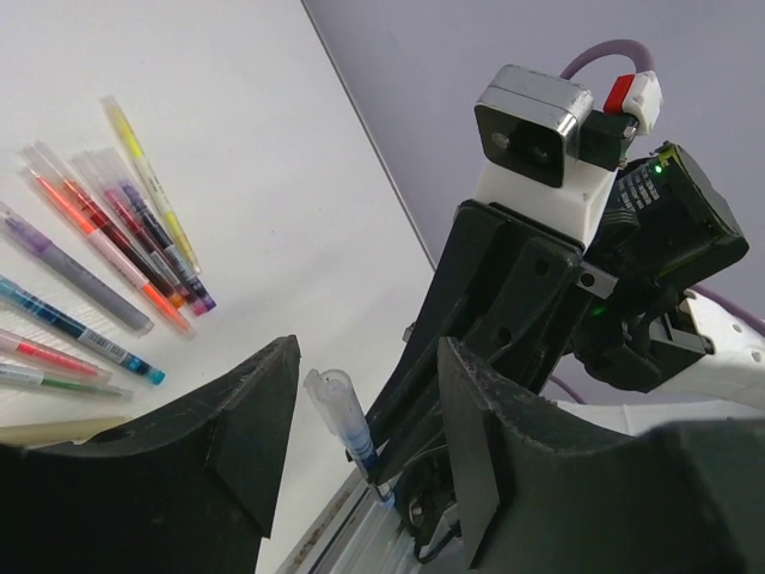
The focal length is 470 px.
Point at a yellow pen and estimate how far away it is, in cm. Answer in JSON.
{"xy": [115, 114], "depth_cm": 36.2}
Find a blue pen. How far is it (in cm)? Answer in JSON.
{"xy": [22, 299], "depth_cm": 26.7}
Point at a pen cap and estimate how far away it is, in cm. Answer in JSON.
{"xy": [17, 227], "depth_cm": 28.0}
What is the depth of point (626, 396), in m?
0.715
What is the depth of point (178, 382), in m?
0.333
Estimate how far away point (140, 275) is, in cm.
33.0
